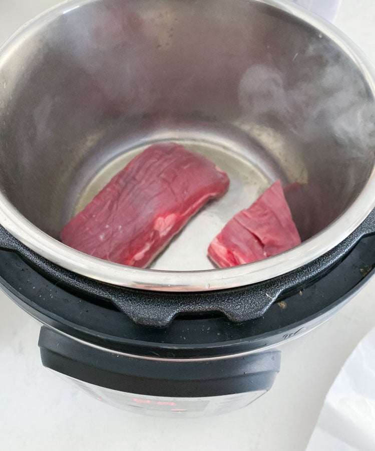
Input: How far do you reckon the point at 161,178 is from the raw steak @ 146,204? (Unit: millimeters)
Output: 28 mm
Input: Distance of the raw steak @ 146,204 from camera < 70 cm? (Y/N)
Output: Y
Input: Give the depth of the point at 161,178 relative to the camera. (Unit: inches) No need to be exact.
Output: 20 in
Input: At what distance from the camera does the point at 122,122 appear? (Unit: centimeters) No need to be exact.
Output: 55 cm
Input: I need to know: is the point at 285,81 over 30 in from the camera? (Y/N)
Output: N
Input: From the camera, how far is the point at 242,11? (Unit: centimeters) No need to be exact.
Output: 47 cm
